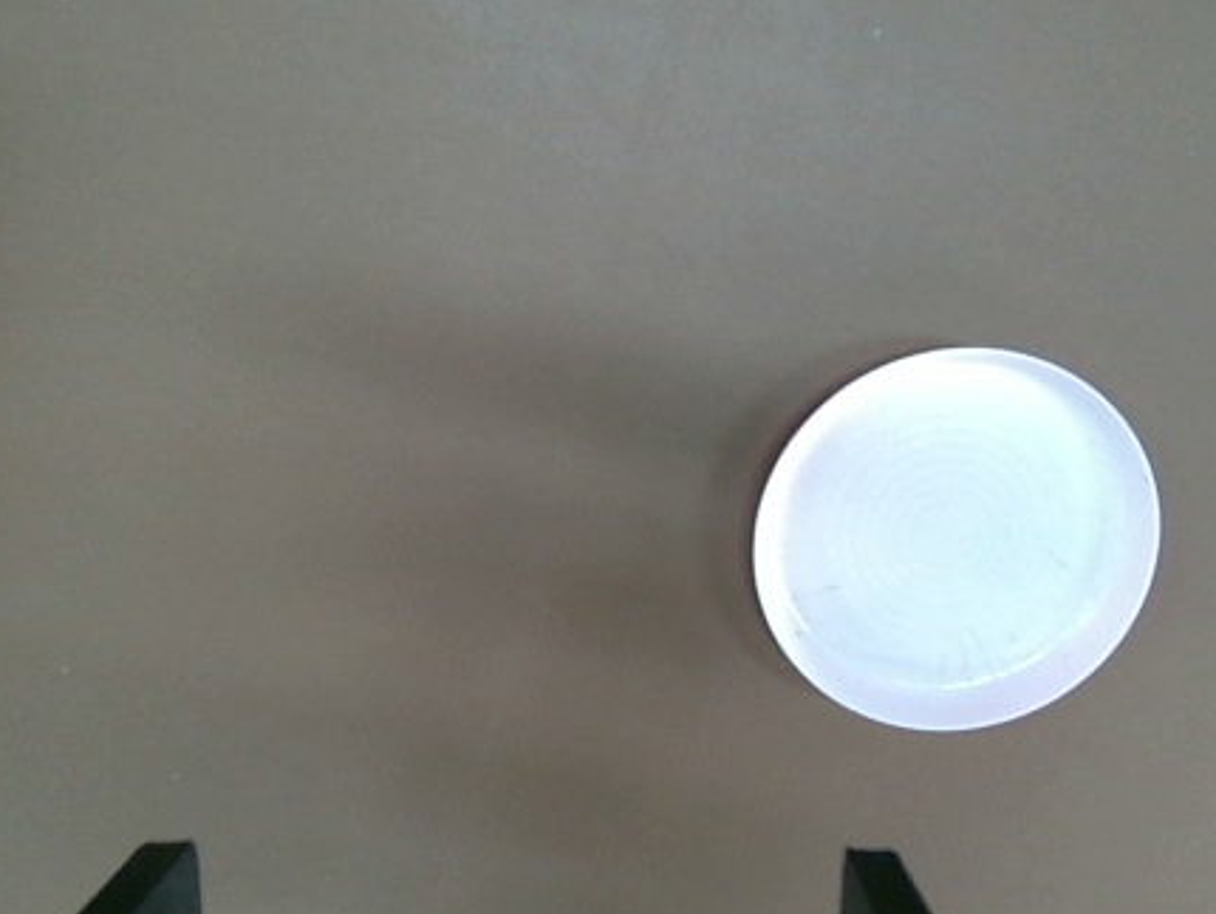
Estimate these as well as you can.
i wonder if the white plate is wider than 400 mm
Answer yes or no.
No
